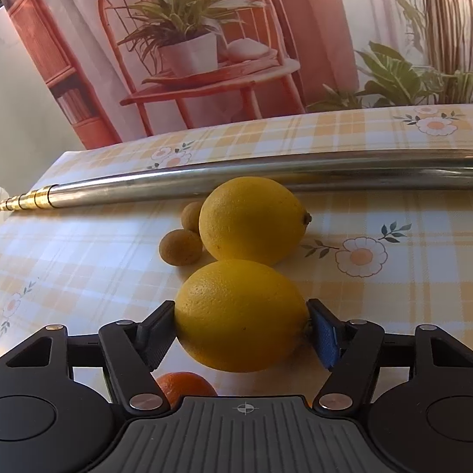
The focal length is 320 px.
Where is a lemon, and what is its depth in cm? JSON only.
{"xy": [240, 317], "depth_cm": 11.6}
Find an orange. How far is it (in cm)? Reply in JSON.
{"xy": [176, 384], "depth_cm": 12.5}
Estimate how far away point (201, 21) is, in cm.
53.8
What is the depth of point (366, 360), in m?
0.072
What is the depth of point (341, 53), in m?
0.514
